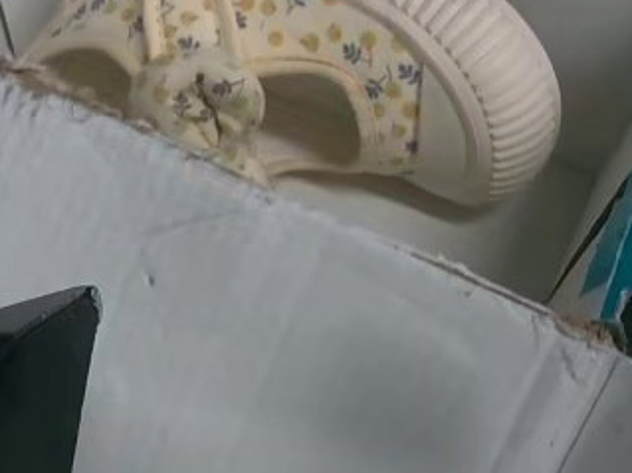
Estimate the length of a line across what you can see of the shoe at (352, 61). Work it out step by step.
True size ≈ 15.6 cm
Edge pixels: (53, 21), (557, 90)
Apparent size = √((557 − 53)² + (90 − 21)²) = 509 px
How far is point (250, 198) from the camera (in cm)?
14.5
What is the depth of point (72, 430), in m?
0.095
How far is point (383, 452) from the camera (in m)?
0.144
